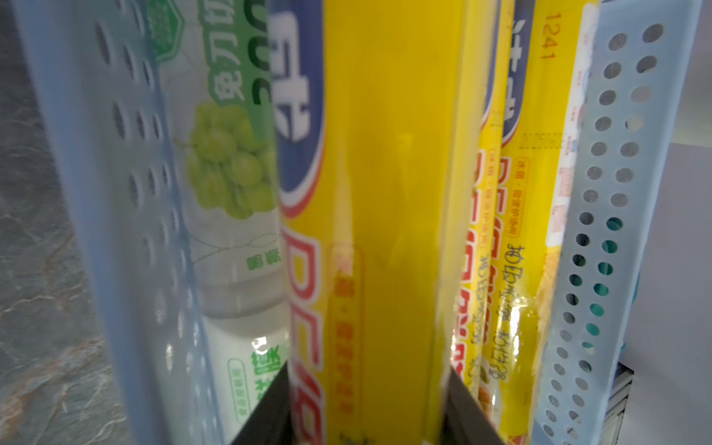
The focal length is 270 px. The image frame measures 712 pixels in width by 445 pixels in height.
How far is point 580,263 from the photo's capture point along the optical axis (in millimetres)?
195

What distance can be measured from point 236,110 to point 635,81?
0.22m

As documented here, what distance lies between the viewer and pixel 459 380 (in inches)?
2.98

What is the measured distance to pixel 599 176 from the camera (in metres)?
0.18

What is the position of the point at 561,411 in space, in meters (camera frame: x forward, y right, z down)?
(0.222, 0.165, 0.141)

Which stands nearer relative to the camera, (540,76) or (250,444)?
(250,444)

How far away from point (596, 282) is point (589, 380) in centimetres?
7.1

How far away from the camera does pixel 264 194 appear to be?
9.5 centimetres

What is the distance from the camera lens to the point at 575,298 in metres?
0.20

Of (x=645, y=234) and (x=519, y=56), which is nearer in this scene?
(x=519, y=56)

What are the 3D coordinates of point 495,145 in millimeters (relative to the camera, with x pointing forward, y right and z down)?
(94, 49, -25)

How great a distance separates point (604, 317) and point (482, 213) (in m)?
0.17

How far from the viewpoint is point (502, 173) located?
119mm

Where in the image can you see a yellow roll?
(388, 184)

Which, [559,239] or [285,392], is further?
[559,239]

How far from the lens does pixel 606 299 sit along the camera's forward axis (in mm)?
185

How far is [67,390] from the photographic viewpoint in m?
0.13

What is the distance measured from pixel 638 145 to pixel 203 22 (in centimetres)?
22.8
